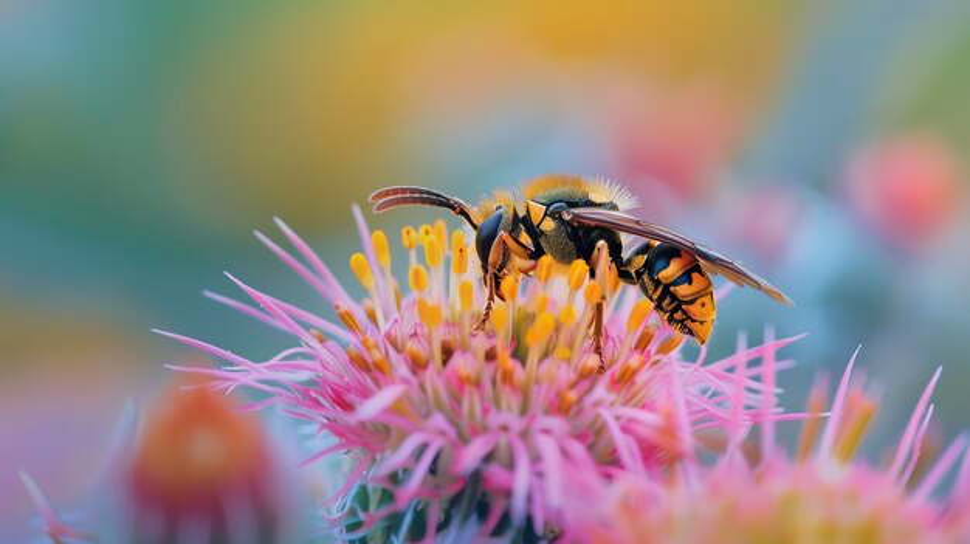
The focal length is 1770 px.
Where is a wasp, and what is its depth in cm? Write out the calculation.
Position in the image: (591, 241)
Endpoints: (377, 191), (789, 302)
Span in the image = √((789 − 377)² + (302 − 191)²) = 427 px
Physical span ≈ 2.1 cm
Distance from the camera = focal length × physical span ÷ span in the image = 1770 × 2.1 ÷ 427 = 8.7 cm
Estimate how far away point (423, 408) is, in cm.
7.5
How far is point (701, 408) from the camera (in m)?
0.08
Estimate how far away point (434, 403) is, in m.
0.07
